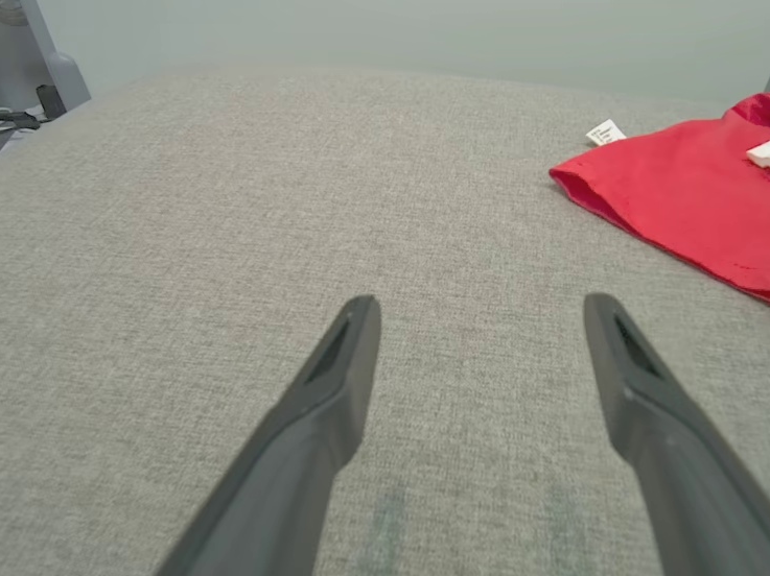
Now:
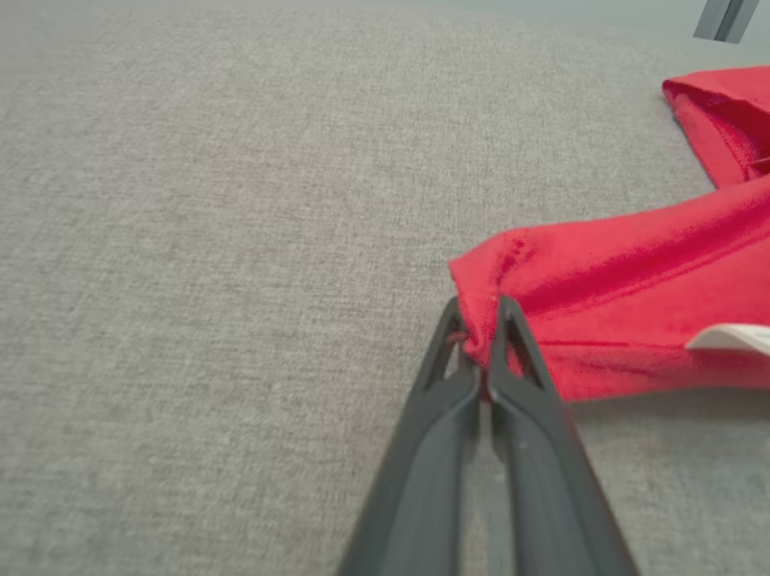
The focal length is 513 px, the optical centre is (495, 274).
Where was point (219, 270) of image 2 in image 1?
[414, 284]
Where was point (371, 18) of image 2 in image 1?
[490, 97]
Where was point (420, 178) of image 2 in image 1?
[549, 224]
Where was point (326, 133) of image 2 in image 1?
[473, 188]
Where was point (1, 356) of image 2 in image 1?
[275, 333]
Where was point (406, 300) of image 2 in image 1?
[549, 310]
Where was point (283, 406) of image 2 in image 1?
[472, 376]
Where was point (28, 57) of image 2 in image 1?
[239, 124]
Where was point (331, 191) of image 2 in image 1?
[484, 231]
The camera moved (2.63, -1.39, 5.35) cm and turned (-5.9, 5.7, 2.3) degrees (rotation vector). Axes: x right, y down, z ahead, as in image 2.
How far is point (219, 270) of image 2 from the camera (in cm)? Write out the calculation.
Match in image 1: (414, 284)
Lens distortion: small
Without the rotation = (414, 284) rotated by (5.9, -5.7, -2.3) degrees = (360, 235)
Parallax in x = 360 − 219 = 141 px
Pixels from centre = 360 − 495 = -135 px
Depth = (focal length × move right − pixels from centre × move ahead) ÷ parallax = (513 × 2.63 − (-135) × 5.35) ÷ 141 = (1349.19 − (-722.25)) ÷ 141 = 2071.44 ÷ 141 = 14.7 cm
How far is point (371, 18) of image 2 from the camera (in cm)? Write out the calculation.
Match in image 1: (490, 97)
Lens distortion: small
Without the rotation = (490, 97) rotated by (5.9, -5.7, -2.3) degrees = (429, 35)
Parallax in x = 429 − 371 = 58 px
Pixels from centre = 429 − 495 = -66 px
Depth = (focal length × move right − pixels from centre × move ahead) ÷ parallax = (513 × 2.63 − (-66) × 5.35) ÷ 58 = (1349.19 − (-353.1)) ÷ 58 = 1702.29 ÷ 58 = 29.3 cm
